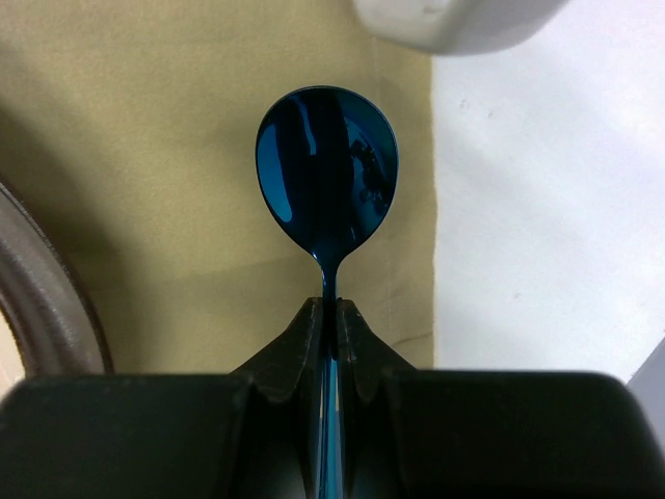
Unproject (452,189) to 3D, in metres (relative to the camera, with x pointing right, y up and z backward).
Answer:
(0.048, 0.023, -0.160)

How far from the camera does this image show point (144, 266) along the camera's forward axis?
0.134 meters

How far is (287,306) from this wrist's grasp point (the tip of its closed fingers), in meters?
0.017

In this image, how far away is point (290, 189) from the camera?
11.8 centimetres

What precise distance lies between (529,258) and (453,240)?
4.4cm

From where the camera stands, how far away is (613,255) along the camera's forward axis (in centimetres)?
20.2

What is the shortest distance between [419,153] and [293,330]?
82 millimetres

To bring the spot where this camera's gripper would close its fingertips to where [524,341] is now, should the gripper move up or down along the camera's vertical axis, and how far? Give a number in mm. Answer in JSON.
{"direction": "down", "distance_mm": 26}

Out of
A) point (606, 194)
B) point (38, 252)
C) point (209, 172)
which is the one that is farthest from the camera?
point (606, 194)

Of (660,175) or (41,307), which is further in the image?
(660,175)

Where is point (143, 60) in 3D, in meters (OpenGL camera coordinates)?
(-0.052, 0.053, -0.114)

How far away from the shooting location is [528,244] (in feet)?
0.599

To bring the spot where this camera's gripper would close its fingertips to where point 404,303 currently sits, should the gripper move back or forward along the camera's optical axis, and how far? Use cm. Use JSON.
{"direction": "forward", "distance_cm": 2.2}

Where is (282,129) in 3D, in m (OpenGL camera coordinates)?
(-0.013, 0.033, -0.114)

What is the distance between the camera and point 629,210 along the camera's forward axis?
195 mm

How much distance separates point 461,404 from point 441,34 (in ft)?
0.447

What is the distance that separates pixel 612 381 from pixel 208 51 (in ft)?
0.405

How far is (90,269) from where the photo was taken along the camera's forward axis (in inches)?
5.10

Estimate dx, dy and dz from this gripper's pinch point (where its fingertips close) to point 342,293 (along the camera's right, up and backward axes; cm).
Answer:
(0.5, 0.3, -1.1)

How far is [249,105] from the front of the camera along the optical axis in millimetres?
127

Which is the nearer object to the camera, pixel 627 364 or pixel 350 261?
pixel 350 261

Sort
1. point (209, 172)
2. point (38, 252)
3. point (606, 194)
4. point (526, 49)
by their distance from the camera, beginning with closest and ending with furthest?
1. point (38, 252)
2. point (209, 172)
3. point (526, 49)
4. point (606, 194)

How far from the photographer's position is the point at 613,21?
0.157 meters

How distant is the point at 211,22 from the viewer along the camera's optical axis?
116 mm

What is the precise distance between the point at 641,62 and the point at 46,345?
0.775 ft

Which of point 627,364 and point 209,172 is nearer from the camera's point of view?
point 209,172
